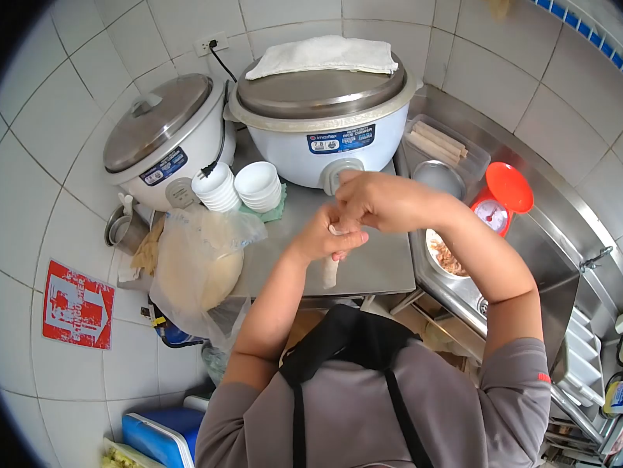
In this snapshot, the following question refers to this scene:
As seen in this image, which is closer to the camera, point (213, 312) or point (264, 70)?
point (264, 70)

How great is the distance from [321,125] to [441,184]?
1.397ft

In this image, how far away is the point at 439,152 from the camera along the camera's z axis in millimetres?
697

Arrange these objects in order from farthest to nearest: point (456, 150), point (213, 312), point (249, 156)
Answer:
point (249, 156) > point (456, 150) > point (213, 312)

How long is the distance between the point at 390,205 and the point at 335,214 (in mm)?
89

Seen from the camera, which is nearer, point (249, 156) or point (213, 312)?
point (213, 312)

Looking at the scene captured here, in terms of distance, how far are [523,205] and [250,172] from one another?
2.382ft

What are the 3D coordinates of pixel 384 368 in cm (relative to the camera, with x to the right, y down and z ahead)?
(8.5, 16.2, 24.5)

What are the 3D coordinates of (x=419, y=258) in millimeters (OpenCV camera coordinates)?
(262, 60, 537)

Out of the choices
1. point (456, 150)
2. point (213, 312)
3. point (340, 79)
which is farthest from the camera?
point (456, 150)

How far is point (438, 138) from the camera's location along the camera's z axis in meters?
0.70

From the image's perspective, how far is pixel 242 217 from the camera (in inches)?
20.30

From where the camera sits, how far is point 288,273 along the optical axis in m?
0.33

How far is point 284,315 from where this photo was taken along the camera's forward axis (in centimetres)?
33.9

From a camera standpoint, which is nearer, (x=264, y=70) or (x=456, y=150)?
(x=264, y=70)

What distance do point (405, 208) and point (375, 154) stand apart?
0.36 meters

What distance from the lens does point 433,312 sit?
1.21 m

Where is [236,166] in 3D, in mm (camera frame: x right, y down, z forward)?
(-272, -239, 802)

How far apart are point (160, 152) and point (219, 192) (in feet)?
0.63

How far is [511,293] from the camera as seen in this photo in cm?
22.3

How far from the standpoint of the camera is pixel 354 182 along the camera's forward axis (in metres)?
0.25

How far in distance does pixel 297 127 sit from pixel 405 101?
0.22 metres

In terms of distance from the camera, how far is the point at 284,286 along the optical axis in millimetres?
333
